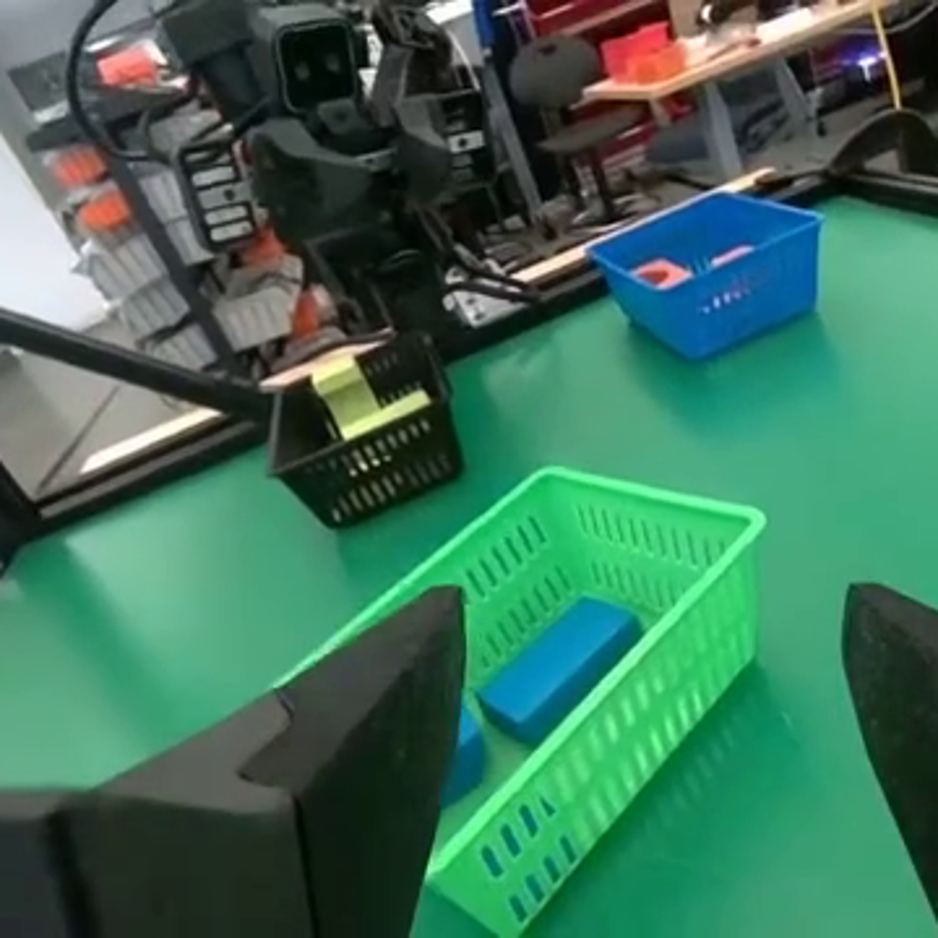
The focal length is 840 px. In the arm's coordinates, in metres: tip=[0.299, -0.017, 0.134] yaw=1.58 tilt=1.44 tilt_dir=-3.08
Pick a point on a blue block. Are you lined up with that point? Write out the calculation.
Blue block: pixel (545, 681)
Going straight down, the gripper lands: below the image
Gap right in the image ≈ -0.064 m
Gap up in the image ≈ 0.131 m
Image right, in the arm's axes = (cos(yaw), sin(yaw)) = (cos(1.58), sin(1.58)) = (-0.009, 1.000)
Image up, in the arm's axes = (-sin(yaw), cos(yaw)) = (-1.000, -0.009)
Move = gap right × image right + gap up × image up = -0.064 × (-0.009, 1.000) + 0.131 × (-1.000, -0.009) = (-0.130, -0.065) m
Target = tip + move = (0.299, -0.017) + (-0.130, -0.065) = (0.169, -0.082) m
Distance to move = √((-0.130)² + (-0.065)²) = 0.145 m
Lined up (within 0.02 m)? 0.145 ≥ 0.02, so no
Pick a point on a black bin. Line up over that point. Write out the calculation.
Black bin: pixel (353, 478)
Going straight down, the gripper lands: below the image
Gap right in the image ≈ -0.177 m
Gap up in the image ≈ 0.317 m
Image right, in the arm's axes = (cos(yaw), sin(yaw)) = (cos(1.58), sin(1.58)) = (-0.009, 1.000)
Image up, in the arm's axes = (-sin(yaw), cos(yaw)) = (-1.000, -0.009)
Move = gap right × image right + gap up × image up = -0.177 × (-0.009, 1.000) + 0.317 × (-1.000, -0.009) = (-0.315, -0.180) m
Target = tip + move = (0.299, -0.017) + (-0.315, -0.180) = (-0.016, -0.197) m
Distance to move = √((-0.315)² + (-0.180)²) = 0.363 m
Already lined up (within 0.02 m)? 0.363 ≥ 0.02, so no
